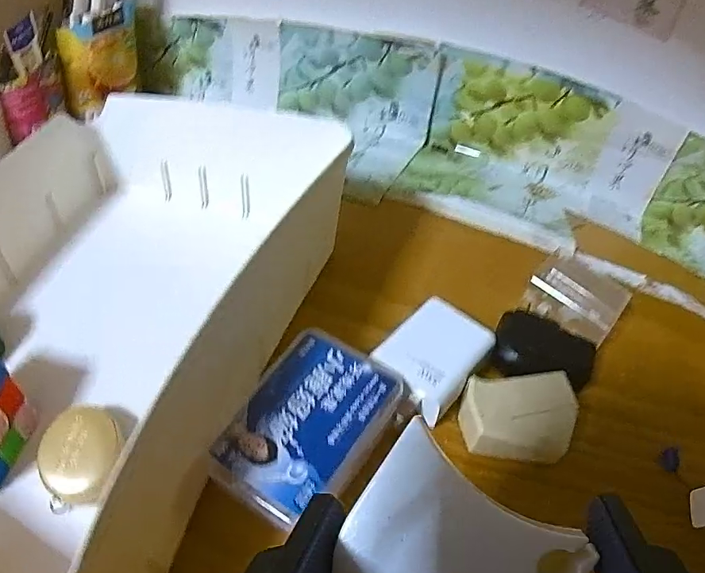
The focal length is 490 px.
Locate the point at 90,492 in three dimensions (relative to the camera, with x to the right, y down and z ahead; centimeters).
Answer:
(-13.4, 9.0, 20.0)

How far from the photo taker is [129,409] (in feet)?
0.803

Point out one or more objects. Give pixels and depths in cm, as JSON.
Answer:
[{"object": "white bin", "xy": [254, 307], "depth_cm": 21.7}, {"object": "round gold tin", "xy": [75, 454], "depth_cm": 20.7}, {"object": "blue card box", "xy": [310, 425], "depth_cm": 20.6}, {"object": "black charger", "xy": [540, 346], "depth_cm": 25.4}, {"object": "white box", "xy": [437, 354], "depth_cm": 24.2}]

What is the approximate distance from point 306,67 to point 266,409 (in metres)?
0.343

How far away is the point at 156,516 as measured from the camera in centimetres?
16.4

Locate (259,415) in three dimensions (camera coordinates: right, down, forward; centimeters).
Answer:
(-4.3, 5.5, 20.9)

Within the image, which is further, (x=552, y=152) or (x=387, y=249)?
(x=552, y=152)

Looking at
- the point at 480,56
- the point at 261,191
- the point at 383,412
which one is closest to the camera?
the point at 383,412

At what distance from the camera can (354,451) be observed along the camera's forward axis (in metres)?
0.200

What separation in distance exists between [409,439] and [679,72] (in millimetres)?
363

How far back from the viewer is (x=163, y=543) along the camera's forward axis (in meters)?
0.174

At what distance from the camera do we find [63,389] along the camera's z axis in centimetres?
25.2

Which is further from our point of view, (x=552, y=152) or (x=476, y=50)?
(x=552, y=152)

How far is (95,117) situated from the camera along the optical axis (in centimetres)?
45.2

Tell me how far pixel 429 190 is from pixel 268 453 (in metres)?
0.255

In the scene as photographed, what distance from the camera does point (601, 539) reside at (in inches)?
3.35

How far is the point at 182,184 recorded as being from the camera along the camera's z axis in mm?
356

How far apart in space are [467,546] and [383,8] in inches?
15.81
